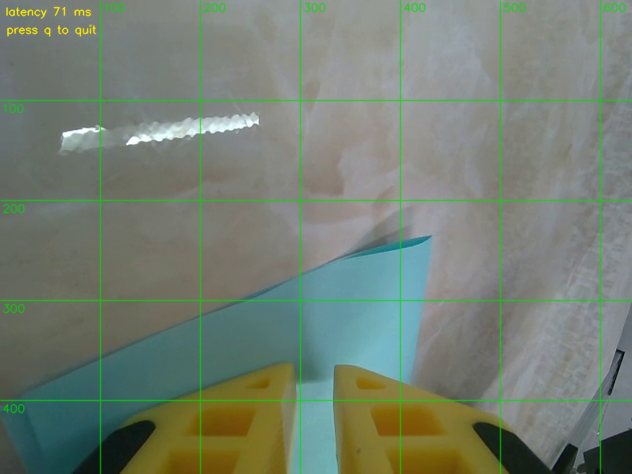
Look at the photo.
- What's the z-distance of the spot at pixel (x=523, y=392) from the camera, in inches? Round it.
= 10
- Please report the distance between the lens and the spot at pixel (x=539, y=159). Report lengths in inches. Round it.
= 6
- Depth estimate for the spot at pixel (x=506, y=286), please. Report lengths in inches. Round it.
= 7
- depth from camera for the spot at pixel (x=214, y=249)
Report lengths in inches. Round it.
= 3
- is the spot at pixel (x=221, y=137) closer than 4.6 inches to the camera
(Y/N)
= Y.
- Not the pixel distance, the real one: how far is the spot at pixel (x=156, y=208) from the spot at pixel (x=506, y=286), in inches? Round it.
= 6
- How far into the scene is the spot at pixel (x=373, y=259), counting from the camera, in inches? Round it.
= 4
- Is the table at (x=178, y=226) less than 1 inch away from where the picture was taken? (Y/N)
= N.
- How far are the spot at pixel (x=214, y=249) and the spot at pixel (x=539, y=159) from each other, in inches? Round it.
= 6
